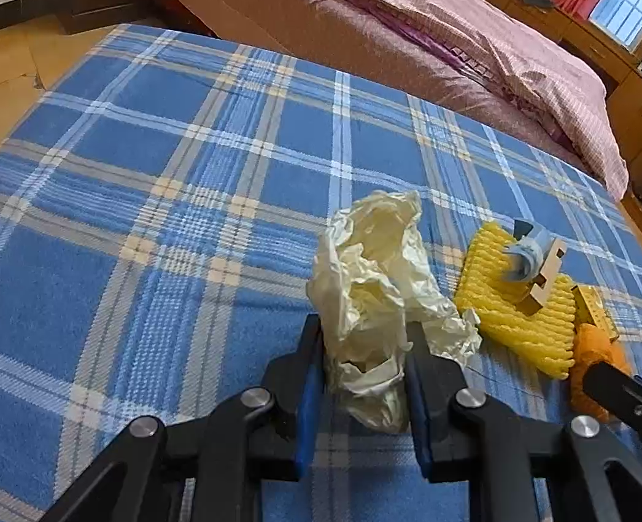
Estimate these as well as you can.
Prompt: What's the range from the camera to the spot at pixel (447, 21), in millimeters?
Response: Roughly 766mm.

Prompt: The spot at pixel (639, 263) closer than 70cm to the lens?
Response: Yes.

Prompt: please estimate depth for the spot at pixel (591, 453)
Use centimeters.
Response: That's 5.1cm.

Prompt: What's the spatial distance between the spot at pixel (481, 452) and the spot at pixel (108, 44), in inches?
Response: 12.7in or so.

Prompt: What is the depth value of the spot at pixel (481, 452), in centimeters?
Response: It's 6.1cm away.

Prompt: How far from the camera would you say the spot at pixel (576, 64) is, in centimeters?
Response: Close to 138.8cm.

